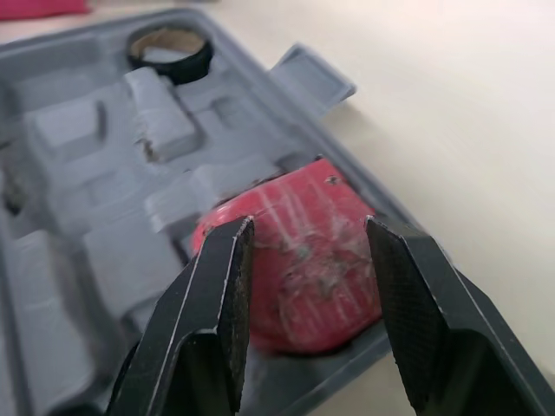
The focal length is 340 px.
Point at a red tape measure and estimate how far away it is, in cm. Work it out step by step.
Position in the image: (303, 261)
Edge pixels: (255, 187), (352, 337)
Size in pixels = sqrt((352 - 255)**2 + (337 - 187)**2) = 179 px
Actual size ~ 5.4 cm
Distance from the camera = focal length * actual size / size in pixels = 340 * 5.4 / 179 = 10.3 cm
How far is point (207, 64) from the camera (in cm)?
18.5
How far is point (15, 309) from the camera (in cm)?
9.7
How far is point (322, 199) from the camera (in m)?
0.112
